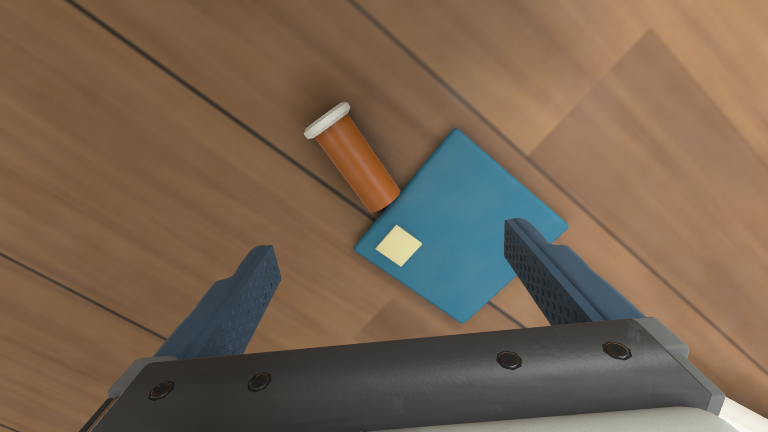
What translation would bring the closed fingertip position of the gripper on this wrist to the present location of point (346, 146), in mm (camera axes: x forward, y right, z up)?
(117, -34, 75)

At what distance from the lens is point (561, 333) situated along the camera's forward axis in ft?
0.231

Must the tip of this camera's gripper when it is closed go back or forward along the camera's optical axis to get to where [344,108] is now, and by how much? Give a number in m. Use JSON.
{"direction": "forward", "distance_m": 0.111}

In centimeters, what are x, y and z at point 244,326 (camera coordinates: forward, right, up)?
(12.6, -5.3, -4.2)

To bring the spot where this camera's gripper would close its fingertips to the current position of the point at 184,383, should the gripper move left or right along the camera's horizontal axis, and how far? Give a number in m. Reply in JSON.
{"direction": "left", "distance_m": 0.044}

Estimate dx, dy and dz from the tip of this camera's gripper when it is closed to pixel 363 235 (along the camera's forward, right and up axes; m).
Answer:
(0.181, -0.024, -0.003)

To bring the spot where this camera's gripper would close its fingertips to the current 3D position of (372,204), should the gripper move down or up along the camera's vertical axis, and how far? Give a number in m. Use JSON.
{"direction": "up", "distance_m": 0.027}

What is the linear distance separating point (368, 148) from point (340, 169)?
1.21 inches

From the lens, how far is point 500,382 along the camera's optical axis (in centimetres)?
6.1

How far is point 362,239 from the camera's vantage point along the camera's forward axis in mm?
344

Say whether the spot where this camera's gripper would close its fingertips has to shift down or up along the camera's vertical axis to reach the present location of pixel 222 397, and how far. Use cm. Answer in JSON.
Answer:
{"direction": "down", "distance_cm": 1.9}

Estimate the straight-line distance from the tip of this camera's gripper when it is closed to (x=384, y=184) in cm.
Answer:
14.0

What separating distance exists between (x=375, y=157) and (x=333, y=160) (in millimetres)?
37

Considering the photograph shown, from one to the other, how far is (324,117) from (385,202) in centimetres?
8.9

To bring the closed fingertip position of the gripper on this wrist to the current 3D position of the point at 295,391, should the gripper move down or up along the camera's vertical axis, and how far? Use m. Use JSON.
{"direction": "down", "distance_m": 0.017}

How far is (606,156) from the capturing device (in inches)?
12.57

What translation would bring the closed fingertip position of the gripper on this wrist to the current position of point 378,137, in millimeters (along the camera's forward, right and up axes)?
(149, -8, 90)

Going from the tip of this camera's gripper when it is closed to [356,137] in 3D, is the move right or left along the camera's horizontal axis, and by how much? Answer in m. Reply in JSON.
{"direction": "left", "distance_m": 0.026}

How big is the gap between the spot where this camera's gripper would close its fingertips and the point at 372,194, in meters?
0.138

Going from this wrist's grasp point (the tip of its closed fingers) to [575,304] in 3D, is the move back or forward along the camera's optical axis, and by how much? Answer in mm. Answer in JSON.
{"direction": "back", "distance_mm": 65}
